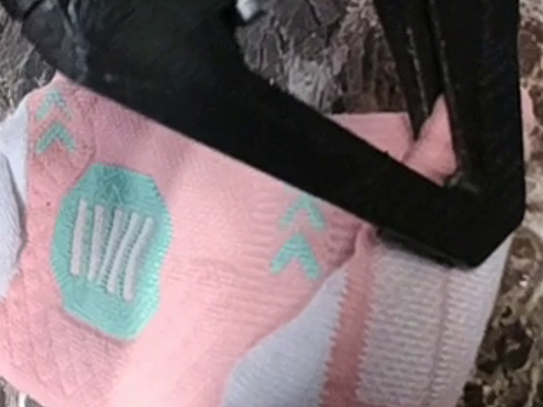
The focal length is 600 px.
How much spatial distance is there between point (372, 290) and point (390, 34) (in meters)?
0.043

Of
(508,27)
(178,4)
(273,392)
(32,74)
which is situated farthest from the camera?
(32,74)

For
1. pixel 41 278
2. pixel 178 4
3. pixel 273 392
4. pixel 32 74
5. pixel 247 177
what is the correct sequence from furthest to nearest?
pixel 32 74, pixel 41 278, pixel 247 177, pixel 273 392, pixel 178 4

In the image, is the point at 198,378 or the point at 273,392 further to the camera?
the point at 198,378

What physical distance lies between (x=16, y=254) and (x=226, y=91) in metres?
0.137

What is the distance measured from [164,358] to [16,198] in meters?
0.071

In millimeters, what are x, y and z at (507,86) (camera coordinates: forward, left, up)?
(83, -35, 17)

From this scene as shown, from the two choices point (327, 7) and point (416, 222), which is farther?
point (327, 7)

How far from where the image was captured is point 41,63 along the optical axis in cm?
21.5

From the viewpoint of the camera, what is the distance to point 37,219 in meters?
0.173

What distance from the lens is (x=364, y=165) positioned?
0.258ft

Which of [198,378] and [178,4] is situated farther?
[198,378]

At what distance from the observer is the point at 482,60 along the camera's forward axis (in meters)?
0.079

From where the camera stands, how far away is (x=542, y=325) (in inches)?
4.48

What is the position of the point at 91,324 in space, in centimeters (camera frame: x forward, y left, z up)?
(16.2, 5.1, -3.4)

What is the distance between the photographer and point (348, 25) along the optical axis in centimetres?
14.7

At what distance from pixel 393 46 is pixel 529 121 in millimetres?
42

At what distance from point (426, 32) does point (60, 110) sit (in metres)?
0.120

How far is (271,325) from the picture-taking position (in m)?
0.127

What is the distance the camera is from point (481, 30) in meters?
0.077

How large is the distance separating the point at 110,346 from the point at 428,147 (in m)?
0.106

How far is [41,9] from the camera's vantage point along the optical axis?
5.0 centimetres

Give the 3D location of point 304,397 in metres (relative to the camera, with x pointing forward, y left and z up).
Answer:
(0.097, -0.005, -0.032)
